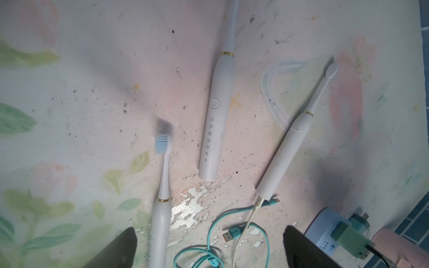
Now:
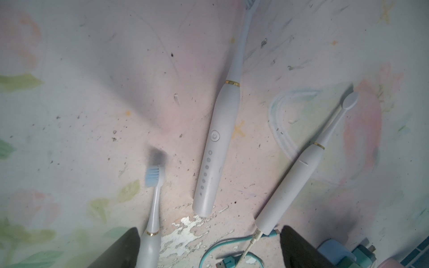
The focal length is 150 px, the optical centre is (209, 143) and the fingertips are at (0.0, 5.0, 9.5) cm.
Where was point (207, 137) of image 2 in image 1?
[208, 107]
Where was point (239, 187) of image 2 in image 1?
[239, 157]
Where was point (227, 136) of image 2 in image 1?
[226, 102]
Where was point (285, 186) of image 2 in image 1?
[281, 153]
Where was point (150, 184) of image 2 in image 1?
[159, 151]
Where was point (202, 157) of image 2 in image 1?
[204, 126]
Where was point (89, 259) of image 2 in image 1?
[105, 232]
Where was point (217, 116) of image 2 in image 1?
[215, 85]
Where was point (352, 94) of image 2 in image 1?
[333, 64]
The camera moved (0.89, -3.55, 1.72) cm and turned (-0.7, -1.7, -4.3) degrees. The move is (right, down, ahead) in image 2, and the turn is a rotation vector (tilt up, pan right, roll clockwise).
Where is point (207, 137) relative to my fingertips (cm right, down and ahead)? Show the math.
Match in image 1: (208, 107)
Lens distortion: small
Corrected for the turn = (208, 107) rotated by (0.7, 1.7, 4.3) degrees = (215, 105)
Disparity in y = 105 - 137 = -32 px
Pixels from centre = 105 - 143 = -38 px
Depth = (focal length * move down - pixels from centre * move ahead) / disparity = (150 * (-3.55) - (-38) * 1.72) / (-32) = (-532.5 - (-65.36)) / (-32) = -467.14 / (-32) = 14.6 cm
Right of the camera = (x - centre x) * depth / focal length = (207 - 209) * 14.6 / 150 = -0.2 cm
Down from the camera = (y - centre y) * depth / focal length = (137 - 143) * 14.6 / 150 = -0.6 cm
From the fingertips = (right, down, depth) - fingertips = (-0.2, -0.6, 14.6) - (0.0, 5.0, 9.5) = (-0.2, -5.6, 5.1) cm
Between the fingers? no
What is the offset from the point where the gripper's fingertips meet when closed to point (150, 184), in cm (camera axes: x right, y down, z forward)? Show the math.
Match in image 1: (159, 151)
Lens distortion: small
Corrected for the turn = (159, 151) rotated by (0.7, 1.7, 4.3) degrees = (164, 146)
Disparity in y = 146 - 184 = -38 px
Pixels from centre = 146 - 143 = 3 px
Depth = (focal length * move down - pixels from centre * move ahead) / disparity = (150 * (-3.55) - 3 * 1.72) / (-38) = (-532.5 - 5.16) / (-38) = -537.66 / (-38) = 14.1 cm
Right of the camera ≈ -5.6 cm
Down from the camera ≈ 3.6 cm
From the fingertips = (right, down, depth) - fingertips = (-5.6, 3.6, 14.1) - (0.0, 5.0, 9.5) = (-5.6, -1.4, 4.6) cm
Between the fingers? no
